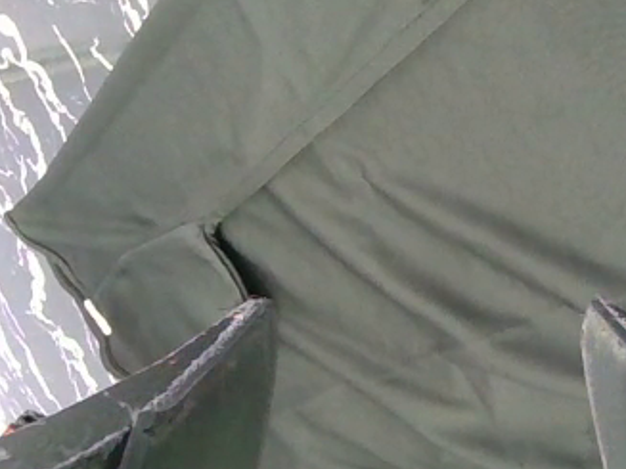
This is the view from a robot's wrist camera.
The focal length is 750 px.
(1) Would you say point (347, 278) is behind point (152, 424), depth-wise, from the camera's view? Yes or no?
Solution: Yes.
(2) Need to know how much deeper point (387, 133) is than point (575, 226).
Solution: 0.050 m.
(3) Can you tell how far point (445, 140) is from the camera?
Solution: 0.328 m.
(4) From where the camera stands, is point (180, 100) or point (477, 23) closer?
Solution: Point (477, 23).
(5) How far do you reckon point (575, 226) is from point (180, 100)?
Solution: 0.243 m.
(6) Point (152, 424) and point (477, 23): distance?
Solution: 0.246 m.
